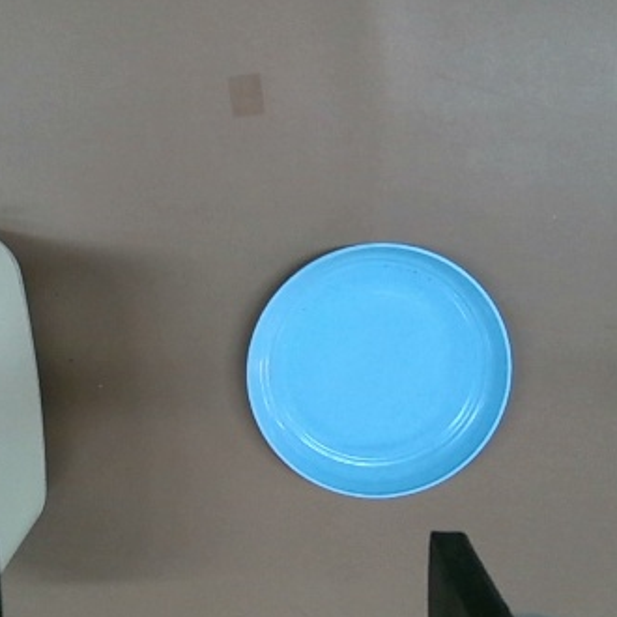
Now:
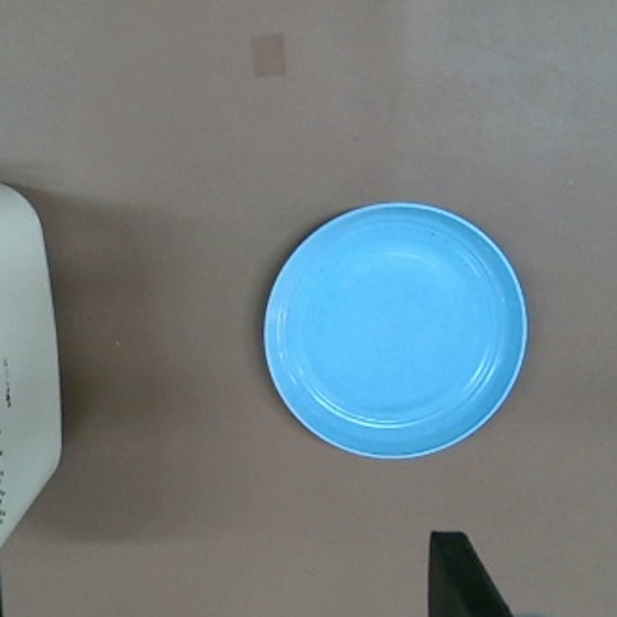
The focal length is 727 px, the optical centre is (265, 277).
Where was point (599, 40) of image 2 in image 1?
[580, 74]
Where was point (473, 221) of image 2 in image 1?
[457, 258]
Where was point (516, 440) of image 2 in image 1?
[504, 476]
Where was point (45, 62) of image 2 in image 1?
[22, 106]
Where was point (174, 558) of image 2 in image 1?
[163, 598]
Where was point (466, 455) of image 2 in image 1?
[454, 491]
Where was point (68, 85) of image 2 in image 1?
[45, 128]
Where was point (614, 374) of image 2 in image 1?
[601, 409]
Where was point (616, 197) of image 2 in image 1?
[600, 231]
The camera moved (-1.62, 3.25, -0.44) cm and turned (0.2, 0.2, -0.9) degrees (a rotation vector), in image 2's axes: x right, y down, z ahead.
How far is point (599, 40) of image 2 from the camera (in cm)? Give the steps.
In image 1: (580, 74)
Lens distortion: small
With the camera's turn undone = (580, 74) rotated by (-0.2, -0.2, 0.9) degrees = (580, 82)
Parallax in y = 82 - 40 = 42 px
Pixels from centre = 82 - 277 = -195 px
Depth = (focal length · move down - pixels from centre · move ahead) / parallax = (727 · 3.25 - (-195) · (-0.44)) / 42 = (2362.75 - 85.8) / 42 = 2276.95 / 42 = 54.2 cm
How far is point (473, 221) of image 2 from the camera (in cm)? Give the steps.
In image 1: (457, 258)
Lens distortion: small
With the camera's turn undone = (457, 258) rotated by (-0.2, -0.2, 0.9) degrees = (455, 264)
Parallax in y = 264 - 221 = 43 px
Pixels from centre = 264 - 277 = -13 px
Depth = (focal length · move down - pixels from centre · move ahead) / parallax = (727 · 3.25 - (-13) · (-0.44)) / 43 = (2362.75 - 5.72) / 43 = 2357.03 / 43 = 54.8 cm
